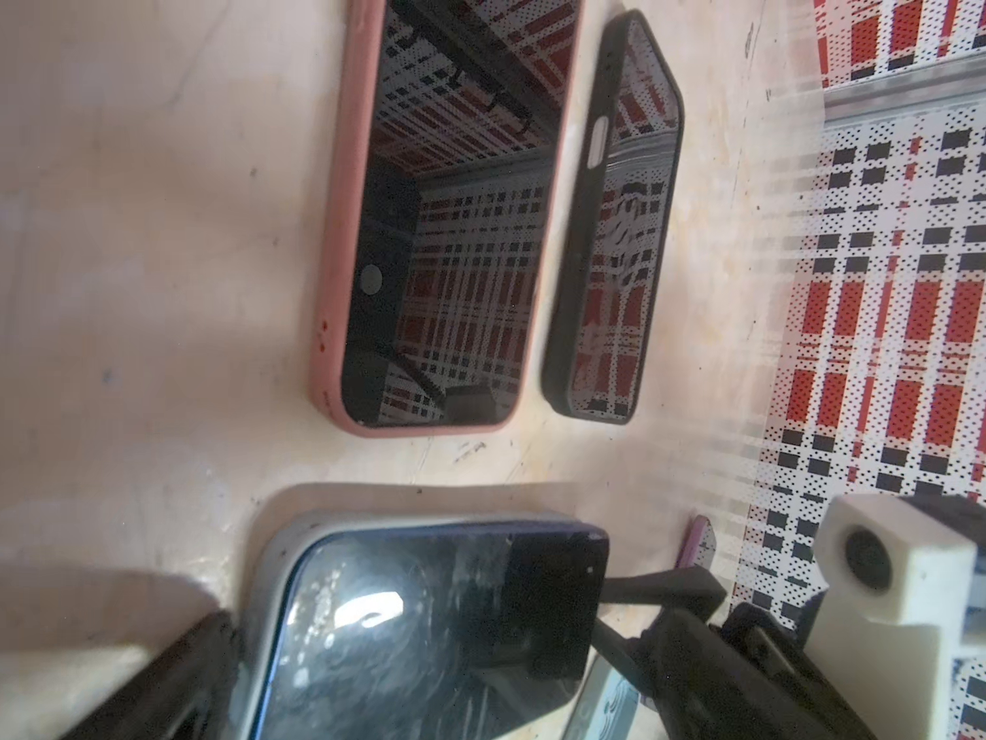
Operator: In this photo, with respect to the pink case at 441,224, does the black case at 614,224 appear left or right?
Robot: right
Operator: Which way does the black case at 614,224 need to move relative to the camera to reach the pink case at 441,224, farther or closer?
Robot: closer
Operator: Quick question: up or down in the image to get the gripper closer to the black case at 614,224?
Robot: up
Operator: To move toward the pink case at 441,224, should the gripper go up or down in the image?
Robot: up
